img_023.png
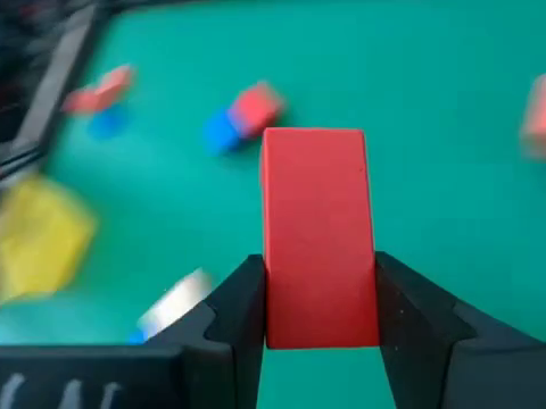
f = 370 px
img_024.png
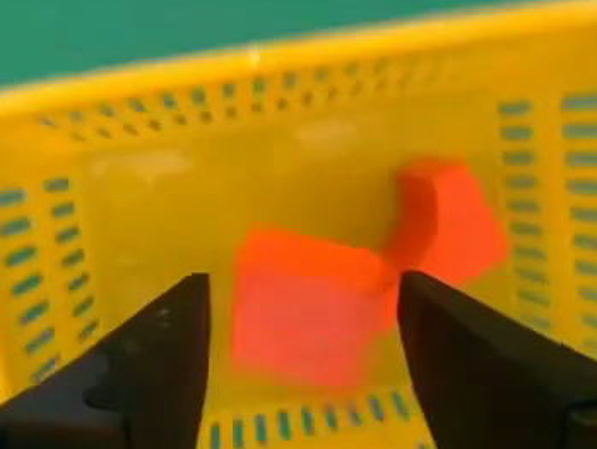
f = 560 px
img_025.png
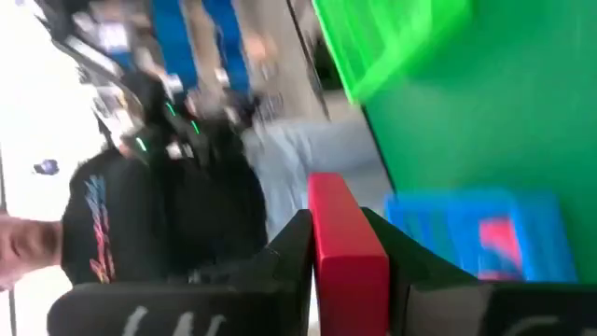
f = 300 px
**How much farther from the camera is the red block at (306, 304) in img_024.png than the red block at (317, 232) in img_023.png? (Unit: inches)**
1.7

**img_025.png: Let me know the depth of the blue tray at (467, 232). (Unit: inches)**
9.9

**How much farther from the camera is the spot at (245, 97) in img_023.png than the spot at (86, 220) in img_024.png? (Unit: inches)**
5.7

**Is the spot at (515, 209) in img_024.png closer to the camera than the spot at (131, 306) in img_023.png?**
Yes

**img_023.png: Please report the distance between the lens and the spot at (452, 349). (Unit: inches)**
2.3

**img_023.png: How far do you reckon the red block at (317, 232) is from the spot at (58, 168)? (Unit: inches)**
24.2

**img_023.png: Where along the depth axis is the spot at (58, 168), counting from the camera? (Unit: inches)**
23.3

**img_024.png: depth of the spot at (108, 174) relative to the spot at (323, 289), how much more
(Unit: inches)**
0.9

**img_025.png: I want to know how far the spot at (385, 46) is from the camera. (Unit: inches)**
11.5

